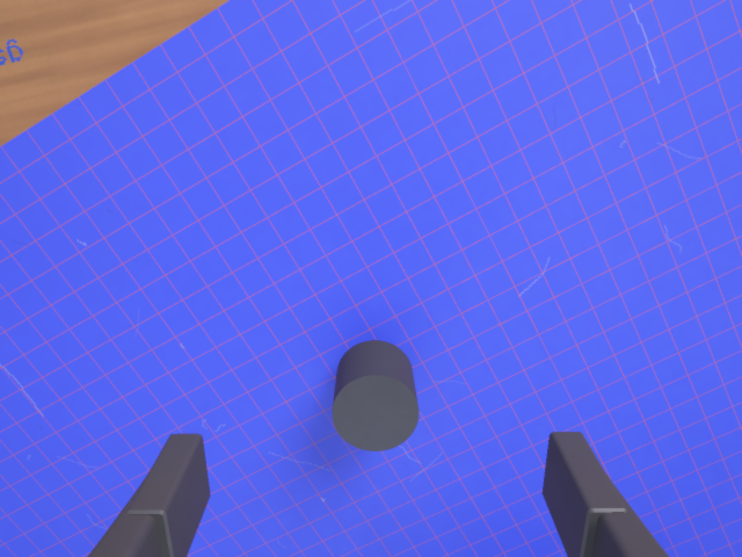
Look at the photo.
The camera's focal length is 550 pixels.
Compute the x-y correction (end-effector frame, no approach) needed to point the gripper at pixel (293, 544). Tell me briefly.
About 3 cm left and 8 cm down.
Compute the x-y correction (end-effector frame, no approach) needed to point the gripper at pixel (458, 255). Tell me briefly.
About 3 cm right and 3 cm up.
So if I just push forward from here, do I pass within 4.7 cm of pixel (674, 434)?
Nope
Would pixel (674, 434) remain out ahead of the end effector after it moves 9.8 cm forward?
Nope
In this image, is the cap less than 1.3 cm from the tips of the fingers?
Nope
